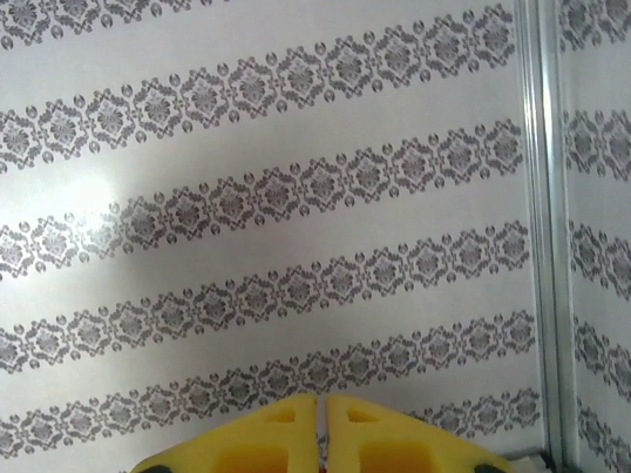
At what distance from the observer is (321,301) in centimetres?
64.0

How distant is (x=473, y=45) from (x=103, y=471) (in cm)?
79.2

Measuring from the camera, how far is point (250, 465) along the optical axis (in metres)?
0.074

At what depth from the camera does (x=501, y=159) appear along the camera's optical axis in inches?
23.48

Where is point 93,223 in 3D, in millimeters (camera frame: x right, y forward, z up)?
(-288, 594, 17)

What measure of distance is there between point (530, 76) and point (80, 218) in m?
0.588

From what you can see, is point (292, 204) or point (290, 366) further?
point (290, 366)

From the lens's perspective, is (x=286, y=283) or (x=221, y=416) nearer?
(x=286, y=283)

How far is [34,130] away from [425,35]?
19.20 inches

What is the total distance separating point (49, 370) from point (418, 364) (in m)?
0.528

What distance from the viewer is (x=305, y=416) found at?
0.257 ft

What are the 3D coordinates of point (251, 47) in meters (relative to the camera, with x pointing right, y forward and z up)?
(-0.076, 0.549, 0.224)

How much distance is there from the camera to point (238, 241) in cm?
61.1

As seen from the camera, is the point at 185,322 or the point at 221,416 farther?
the point at 221,416

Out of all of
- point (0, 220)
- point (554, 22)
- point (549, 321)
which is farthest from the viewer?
point (549, 321)

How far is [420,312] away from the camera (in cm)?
65.2

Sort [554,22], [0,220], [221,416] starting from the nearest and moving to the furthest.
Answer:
[554,22], [0,220], [221,416]

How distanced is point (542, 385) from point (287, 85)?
0.568 m

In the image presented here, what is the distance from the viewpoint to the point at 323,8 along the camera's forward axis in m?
0.541

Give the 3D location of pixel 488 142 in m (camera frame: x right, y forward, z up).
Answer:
(0.221, 0.590, 0.120)

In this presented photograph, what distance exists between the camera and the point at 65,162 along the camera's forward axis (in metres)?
0.572

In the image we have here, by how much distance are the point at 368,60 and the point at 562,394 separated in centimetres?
54.5

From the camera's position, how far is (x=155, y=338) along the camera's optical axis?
641mm
